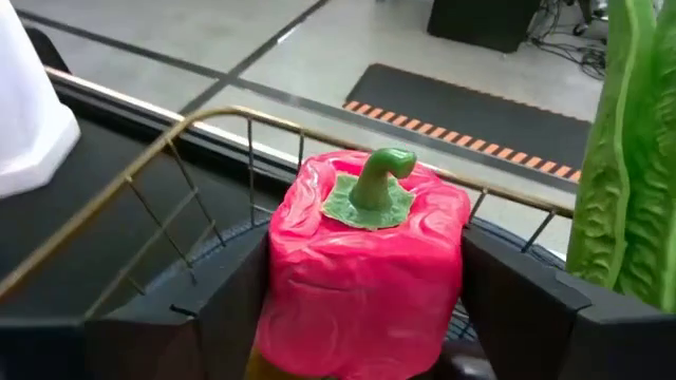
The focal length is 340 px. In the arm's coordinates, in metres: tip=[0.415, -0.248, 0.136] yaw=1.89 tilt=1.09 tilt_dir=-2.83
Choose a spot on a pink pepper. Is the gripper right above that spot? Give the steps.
Pink pepper: pixel (364, 268)
Going straight down, the gripper lands at: (368, 245)
Offset right in the picture ≈ -0.003 m
Offset up in the picture ≈ -0.017 m
Picture right, in the arm's axes = (cos(yaw), sin(yaw)) = (cos(1.89), sin(1.89)) = (-0.314, 0.949)
Picture up, in the arm's axes = (-sin(yaw), cos(yaw)) = (-0.949, -0.314)
Move = offset right · picture right + offset up · picture up = -0.003 · (-0.314, 0.949) + (-0.017) · (-0.949, -0.314) = (0.017, 0.002) m
New position = tip + move = (0.415, -0.248) + (0.017, 0.002) = (0.432, -0.246) m
Length of the move = √(0.017² + 0.002²) = 0.017 m
Lined up (within 0.02 m)? 0.017 < 0.02, so yes
